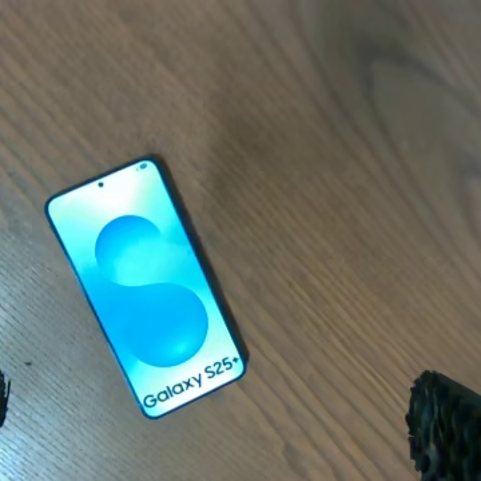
Query: What is the depth value of the phone near [118, 218], in centimetres?
Result: Roughly 27.0 cm.
Query: In the real world, how wide is the phone near [118, 218], in centimetres?
Result: Roughly 7.7 cm.
Query: Longest visible extent of the phone near [118, 218], in centimetres?
Result: Roughly 15.8 cm.
